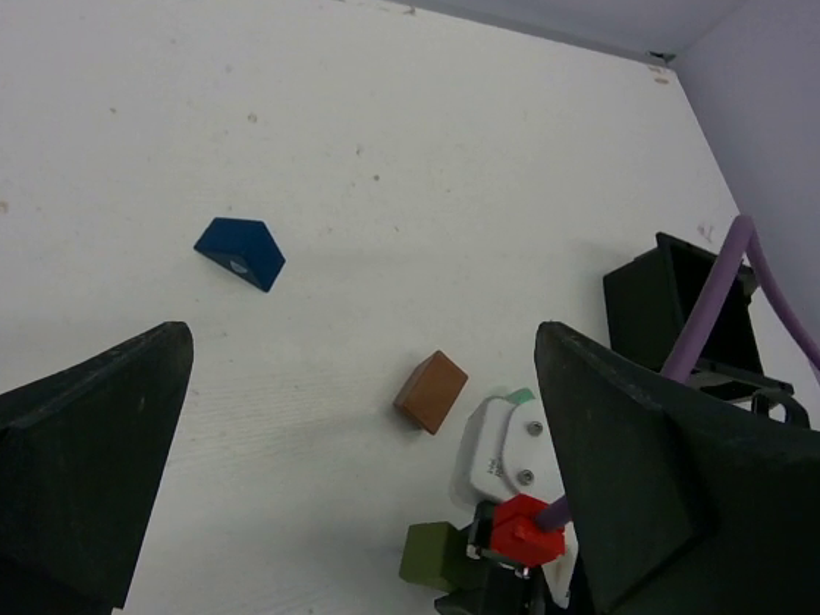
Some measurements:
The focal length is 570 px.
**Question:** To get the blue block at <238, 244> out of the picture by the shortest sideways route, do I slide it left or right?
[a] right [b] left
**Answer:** b

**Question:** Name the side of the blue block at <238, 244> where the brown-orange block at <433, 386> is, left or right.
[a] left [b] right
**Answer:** b

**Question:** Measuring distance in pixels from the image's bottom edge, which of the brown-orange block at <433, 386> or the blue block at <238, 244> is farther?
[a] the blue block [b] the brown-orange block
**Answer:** a

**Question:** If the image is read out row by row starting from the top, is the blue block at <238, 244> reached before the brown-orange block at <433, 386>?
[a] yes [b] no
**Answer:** a

